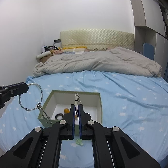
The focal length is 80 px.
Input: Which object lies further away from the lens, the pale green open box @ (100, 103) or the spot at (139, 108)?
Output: The spot at (139, 108).
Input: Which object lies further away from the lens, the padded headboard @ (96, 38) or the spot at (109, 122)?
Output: The padded headboard @ (96, 38).
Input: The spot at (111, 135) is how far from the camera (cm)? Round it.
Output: 6 centimetres.
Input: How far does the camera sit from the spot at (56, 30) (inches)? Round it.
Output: 60 inches.
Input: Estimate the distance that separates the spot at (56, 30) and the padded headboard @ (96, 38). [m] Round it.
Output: 0.98 metres.
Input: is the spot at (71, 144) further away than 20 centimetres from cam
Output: Yes.
